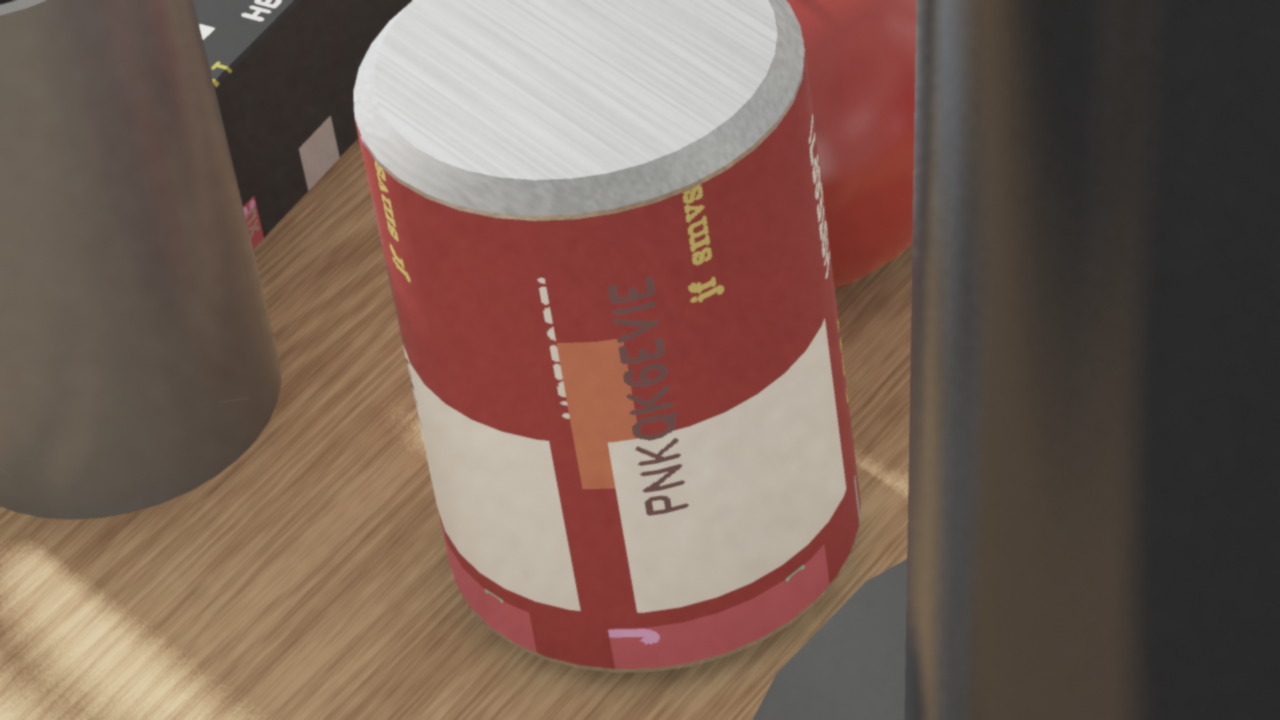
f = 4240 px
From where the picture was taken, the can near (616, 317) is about 0.676 m away.
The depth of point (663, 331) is 0.680 m.
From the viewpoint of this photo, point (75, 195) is 0.734 m away.
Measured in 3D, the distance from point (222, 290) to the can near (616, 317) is 0.119 m.
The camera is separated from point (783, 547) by 0.721 m.
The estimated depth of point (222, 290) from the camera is 0.770 m.
